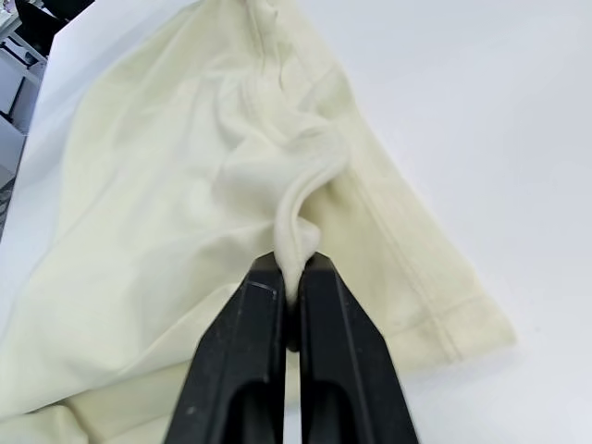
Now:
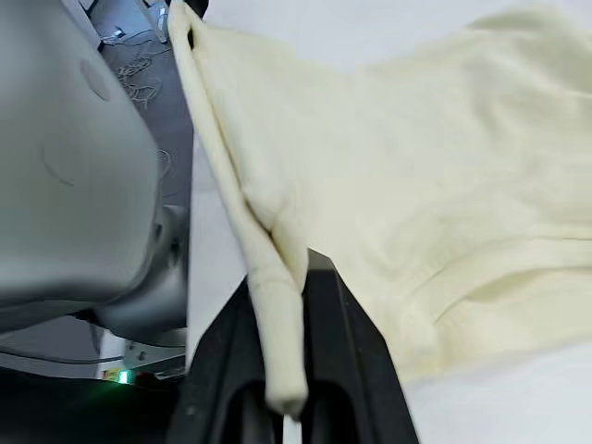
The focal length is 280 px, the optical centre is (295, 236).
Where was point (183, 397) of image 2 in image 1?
on the gripper
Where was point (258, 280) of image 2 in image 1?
moved
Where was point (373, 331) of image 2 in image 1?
on the gripper
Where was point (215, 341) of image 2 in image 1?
on the gripper
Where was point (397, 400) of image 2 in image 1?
on the gripper
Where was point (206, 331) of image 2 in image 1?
on the gripper
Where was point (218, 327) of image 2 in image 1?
on the gripper
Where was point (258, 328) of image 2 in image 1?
on the gripper
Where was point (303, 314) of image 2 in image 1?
on the gripper
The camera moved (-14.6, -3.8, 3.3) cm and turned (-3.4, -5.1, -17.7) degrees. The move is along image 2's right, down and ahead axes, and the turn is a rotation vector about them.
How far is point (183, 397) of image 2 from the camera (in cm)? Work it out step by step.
In image 1: it moves with the camera, so can't triangulate
Estimated depth ≈ 5.3 cm
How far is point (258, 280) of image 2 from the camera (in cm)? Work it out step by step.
In image 1: it moved, so can't triangulate
Estimated depth ≈ 6.4 cm
